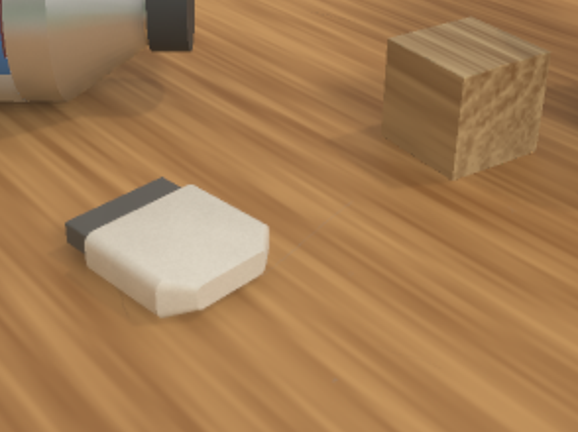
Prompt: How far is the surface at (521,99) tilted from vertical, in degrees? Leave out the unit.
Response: 0

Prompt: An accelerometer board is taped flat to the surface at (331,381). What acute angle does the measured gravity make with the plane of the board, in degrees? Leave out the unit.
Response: 90

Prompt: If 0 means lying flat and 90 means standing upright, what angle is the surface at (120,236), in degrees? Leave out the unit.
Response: 1

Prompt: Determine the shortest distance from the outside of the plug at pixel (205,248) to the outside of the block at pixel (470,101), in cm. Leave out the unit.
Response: 7

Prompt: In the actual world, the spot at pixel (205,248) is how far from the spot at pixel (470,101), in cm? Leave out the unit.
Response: 9

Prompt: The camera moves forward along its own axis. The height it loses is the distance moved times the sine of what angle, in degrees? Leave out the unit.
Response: 33

